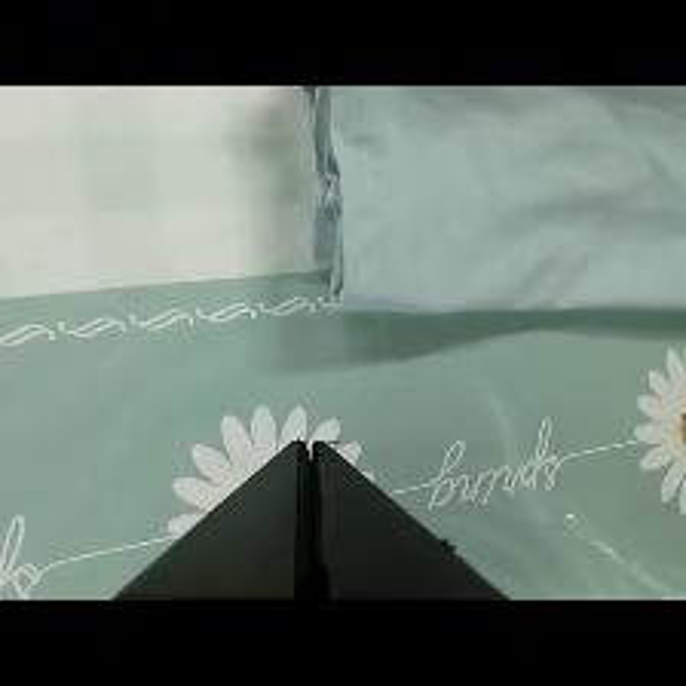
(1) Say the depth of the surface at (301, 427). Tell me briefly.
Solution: That's 16.2 inches.
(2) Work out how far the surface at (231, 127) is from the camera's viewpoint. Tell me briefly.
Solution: It's about 15.9 inches away.
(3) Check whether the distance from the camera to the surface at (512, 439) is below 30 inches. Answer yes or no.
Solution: Yes.
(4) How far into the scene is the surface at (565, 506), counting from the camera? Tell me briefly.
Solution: The camera is 18.7 inches from the surface at (565, 506).
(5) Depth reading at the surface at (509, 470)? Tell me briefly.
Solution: It's about 18.2 inches away.
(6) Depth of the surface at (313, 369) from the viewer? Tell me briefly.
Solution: Looks like 16.4 inches.
